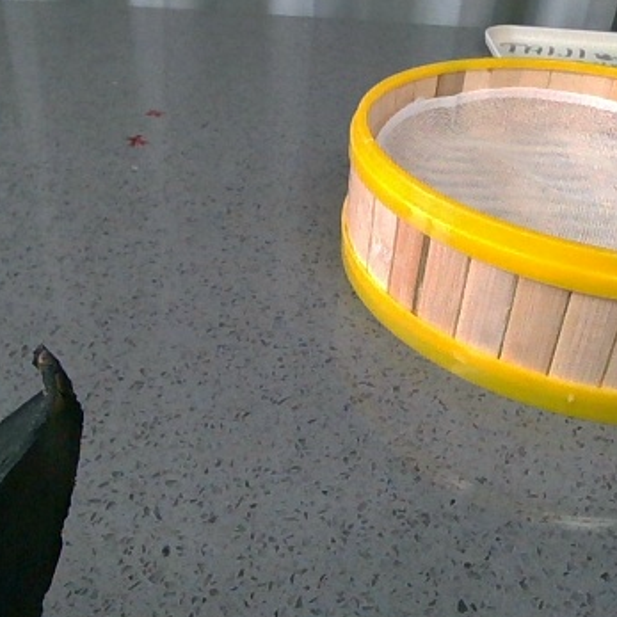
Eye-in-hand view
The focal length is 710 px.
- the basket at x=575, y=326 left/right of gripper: right
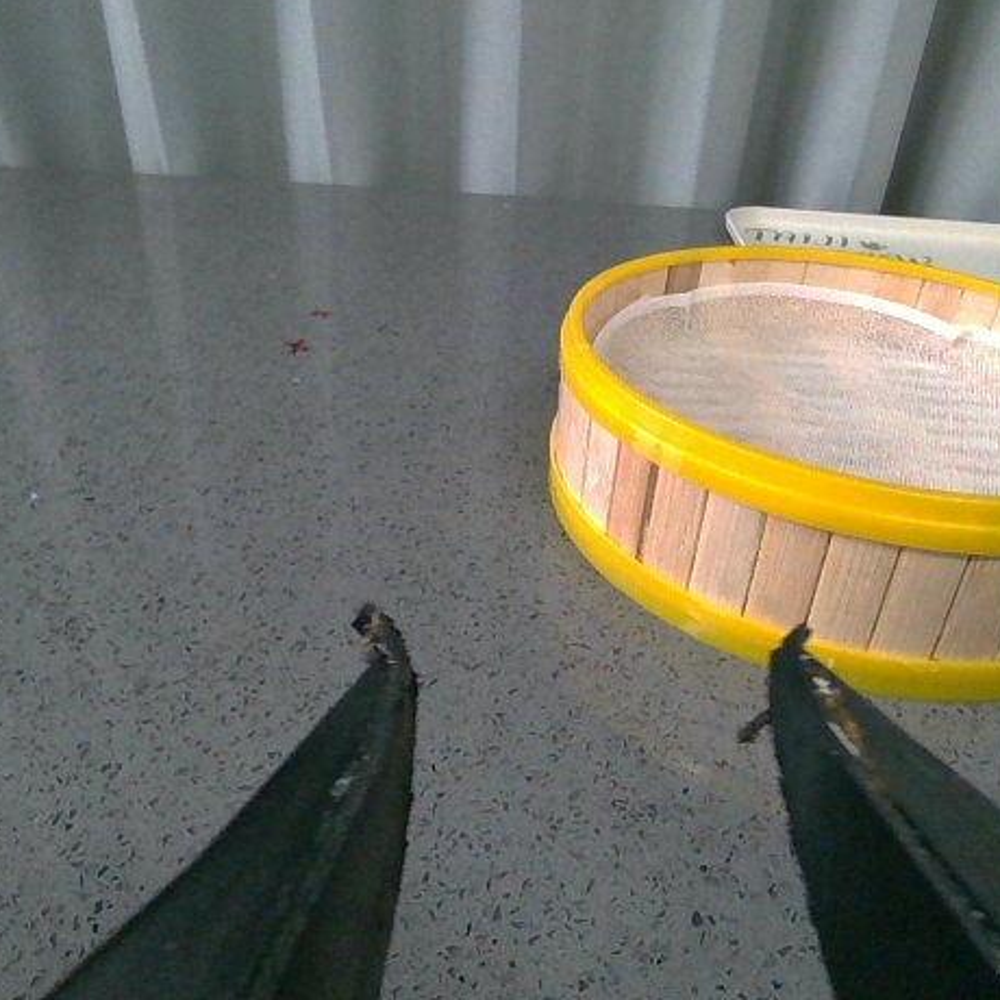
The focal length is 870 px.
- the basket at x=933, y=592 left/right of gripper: right
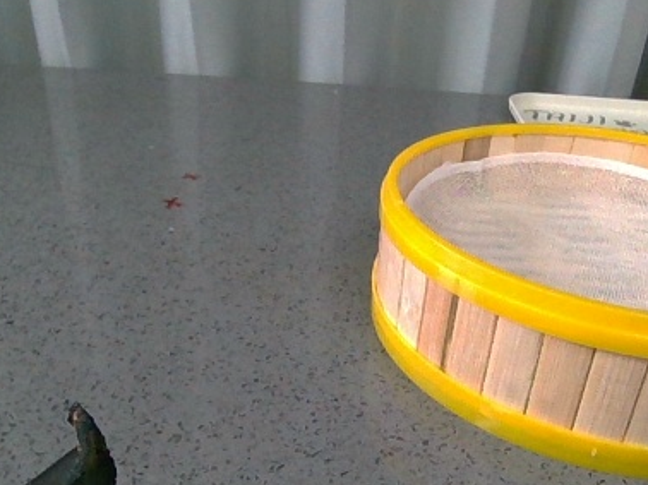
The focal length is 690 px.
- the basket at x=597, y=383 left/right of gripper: right
